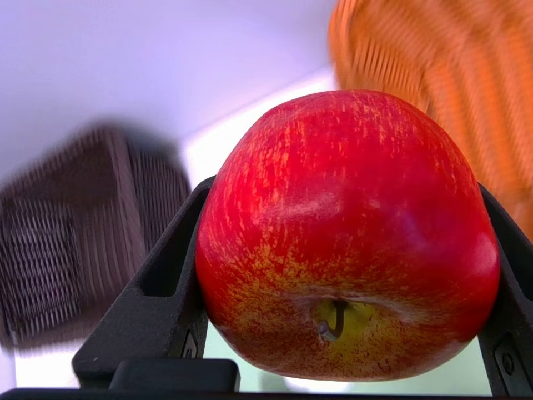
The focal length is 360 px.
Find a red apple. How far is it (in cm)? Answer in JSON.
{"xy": [348, 264], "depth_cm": 6.4}
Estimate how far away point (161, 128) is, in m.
0.37
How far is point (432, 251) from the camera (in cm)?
6.5
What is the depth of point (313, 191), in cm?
6.3
